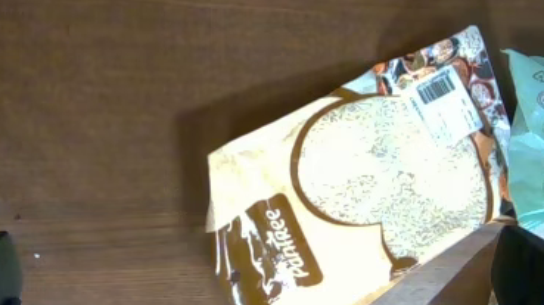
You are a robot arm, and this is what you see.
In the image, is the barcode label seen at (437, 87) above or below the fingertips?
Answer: above
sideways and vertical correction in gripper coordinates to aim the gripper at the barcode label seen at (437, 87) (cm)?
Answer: 12.3 centimetres to the right and 7.5 centimetres down
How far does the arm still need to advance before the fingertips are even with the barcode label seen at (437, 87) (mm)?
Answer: around 228 millimetres
